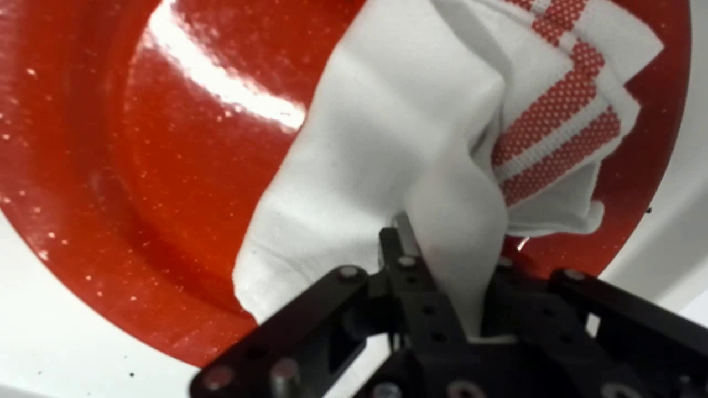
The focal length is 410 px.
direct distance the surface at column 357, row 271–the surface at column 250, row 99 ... 8.9 centimetres
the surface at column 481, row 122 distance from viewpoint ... 13.8 centimetres
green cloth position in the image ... not visible
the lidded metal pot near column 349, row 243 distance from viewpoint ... not in the image
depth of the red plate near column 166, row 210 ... 19.1 centimetres
